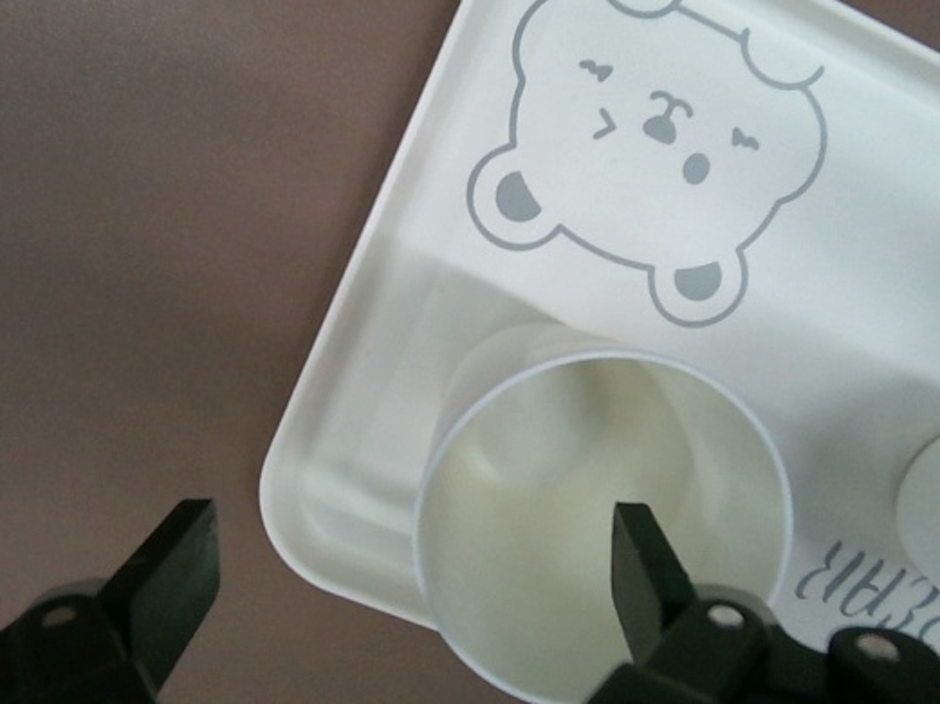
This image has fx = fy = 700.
The distance separating the cup at (563, 425) from the fingertips is 7 centimetres.
To be level with the tray at (816, 235), the gripper must still advance 6 centimetres.
Relative to the jaws, the side-to-side position of the tray at (816, 235) is 12 centimetres to the right.
